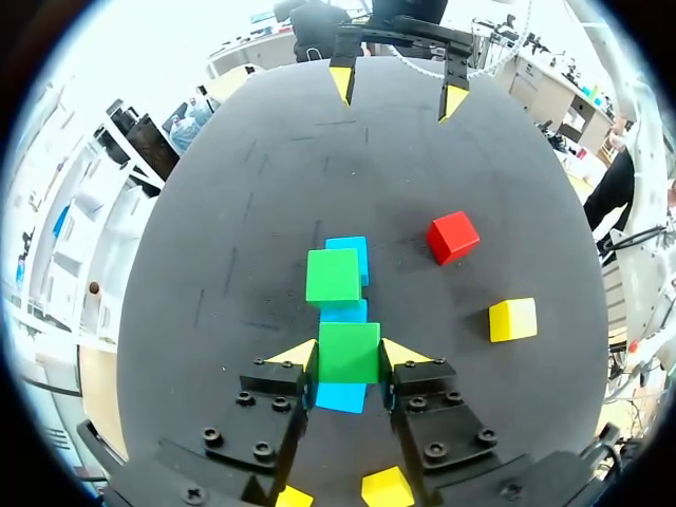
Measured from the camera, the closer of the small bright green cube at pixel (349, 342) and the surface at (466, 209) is the small bright green cube at pixel (349, 342).
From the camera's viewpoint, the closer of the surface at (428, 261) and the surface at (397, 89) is the surface at (428, 261).
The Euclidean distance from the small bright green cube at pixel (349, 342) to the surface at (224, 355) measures 14.0 cm.
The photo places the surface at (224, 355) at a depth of 16.6 cm.
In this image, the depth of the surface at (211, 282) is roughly 19.5 cm.
